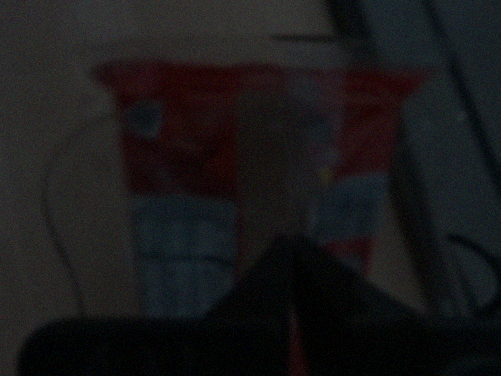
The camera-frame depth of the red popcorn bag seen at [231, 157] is 11.5 centimetres.
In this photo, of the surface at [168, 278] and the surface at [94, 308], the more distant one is the surface at [94, 308].
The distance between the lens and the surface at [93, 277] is 19.8 centimetres.
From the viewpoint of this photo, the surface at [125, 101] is 11.1 centimetres away.
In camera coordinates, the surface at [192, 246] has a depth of 12.6 centimetres.
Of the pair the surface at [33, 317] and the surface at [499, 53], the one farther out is the surface at [499, 53].
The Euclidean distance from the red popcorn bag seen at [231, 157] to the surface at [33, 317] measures 15.9 centimetres.
